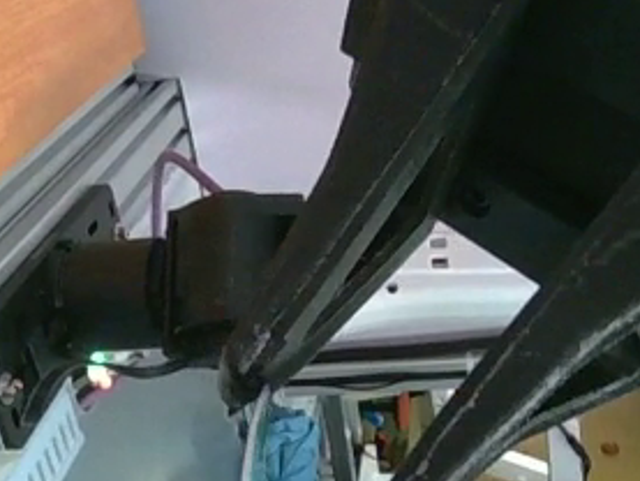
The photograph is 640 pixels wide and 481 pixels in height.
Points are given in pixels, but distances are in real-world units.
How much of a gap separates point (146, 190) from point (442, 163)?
1.765 feet

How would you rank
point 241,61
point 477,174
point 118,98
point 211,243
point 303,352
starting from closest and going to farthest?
point 303,352
point 477,174
point 211,243
point 118,98
point 241,61

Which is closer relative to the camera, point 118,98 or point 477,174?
point 477,174

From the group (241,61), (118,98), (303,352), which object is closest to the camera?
(303,352)

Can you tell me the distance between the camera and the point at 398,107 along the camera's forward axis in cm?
13.2

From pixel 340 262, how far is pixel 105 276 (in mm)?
367

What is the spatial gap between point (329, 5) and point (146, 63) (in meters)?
0.16

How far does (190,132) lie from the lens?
794mm

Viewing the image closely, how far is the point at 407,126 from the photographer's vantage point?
0.431 ft

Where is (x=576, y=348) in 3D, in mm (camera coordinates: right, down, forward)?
(33, 14, 119)

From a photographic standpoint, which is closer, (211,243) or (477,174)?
(477,174)

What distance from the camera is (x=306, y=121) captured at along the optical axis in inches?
30.57

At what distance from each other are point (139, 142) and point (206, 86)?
0.404 feet

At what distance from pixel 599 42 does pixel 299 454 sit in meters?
0.75

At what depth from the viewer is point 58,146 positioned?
551 mm

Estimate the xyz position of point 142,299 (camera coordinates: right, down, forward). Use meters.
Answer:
(-0.093, 0.031, 0.466)

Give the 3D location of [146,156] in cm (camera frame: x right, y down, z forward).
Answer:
(-13.2, -6.4, 68.3)

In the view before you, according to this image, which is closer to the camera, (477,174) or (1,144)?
(477,174)

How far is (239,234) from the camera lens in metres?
0.45

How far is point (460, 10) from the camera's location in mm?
137

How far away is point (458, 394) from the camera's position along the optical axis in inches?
4.66

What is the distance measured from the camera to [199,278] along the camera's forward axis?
1.475 ft

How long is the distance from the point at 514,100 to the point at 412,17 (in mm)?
43
